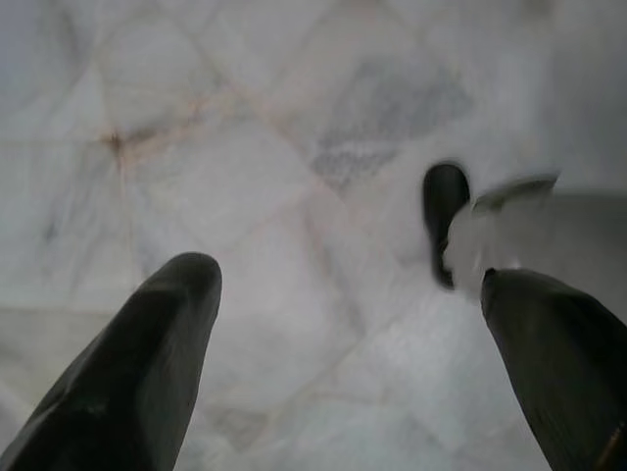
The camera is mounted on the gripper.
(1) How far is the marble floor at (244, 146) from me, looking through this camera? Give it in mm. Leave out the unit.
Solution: 646
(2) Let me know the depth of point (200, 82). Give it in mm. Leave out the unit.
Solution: 640
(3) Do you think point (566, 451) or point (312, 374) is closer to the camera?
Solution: point (566, 451)
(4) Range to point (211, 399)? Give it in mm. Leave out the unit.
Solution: 723
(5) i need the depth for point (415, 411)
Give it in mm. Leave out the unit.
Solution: 669
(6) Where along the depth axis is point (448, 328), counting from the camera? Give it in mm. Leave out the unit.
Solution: 640
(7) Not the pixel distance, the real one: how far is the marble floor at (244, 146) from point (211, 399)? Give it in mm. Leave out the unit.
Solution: 458
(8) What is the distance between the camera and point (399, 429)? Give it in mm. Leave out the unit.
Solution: 678
